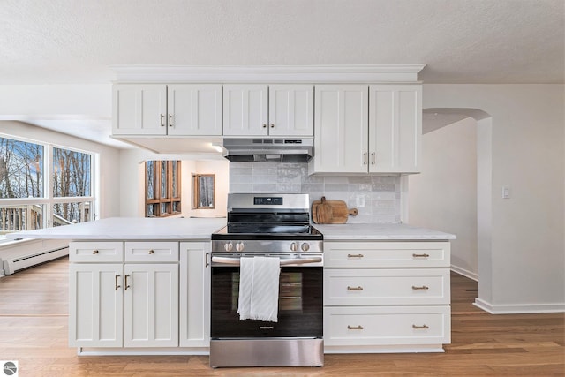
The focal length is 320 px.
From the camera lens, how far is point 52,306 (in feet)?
10.6

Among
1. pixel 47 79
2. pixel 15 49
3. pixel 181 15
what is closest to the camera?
pixel 181 15

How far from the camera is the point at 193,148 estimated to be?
319 cm

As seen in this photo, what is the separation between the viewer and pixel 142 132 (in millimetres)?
2566

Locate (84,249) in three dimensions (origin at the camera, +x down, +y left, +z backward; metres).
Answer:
(0.42, 1.36, -2.19)

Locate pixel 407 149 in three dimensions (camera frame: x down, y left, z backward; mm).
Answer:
(-320, -1030, -2627)

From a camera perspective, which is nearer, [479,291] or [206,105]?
[206,105]

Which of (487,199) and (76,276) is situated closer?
(76,276)

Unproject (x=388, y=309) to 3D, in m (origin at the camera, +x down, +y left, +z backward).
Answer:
(0.86, -0.76, -2.27)

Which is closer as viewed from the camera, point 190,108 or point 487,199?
point 190,108

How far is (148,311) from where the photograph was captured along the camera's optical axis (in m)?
2.22

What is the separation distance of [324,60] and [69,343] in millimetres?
2773

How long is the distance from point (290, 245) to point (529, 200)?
257cm

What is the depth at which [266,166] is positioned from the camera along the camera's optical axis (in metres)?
2.96

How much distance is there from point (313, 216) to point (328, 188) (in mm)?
302

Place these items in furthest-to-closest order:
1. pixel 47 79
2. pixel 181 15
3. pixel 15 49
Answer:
pixel 47 79, pixel 15 49, pixel 181 15

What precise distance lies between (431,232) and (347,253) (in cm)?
67

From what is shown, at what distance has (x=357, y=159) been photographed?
2625mm

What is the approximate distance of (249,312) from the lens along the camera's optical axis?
2.09m

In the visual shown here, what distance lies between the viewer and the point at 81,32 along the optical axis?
2.07 metres

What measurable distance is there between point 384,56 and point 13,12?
2.42 metres

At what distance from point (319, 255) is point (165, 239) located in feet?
3.50

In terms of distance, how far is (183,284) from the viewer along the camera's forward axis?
7.31ft
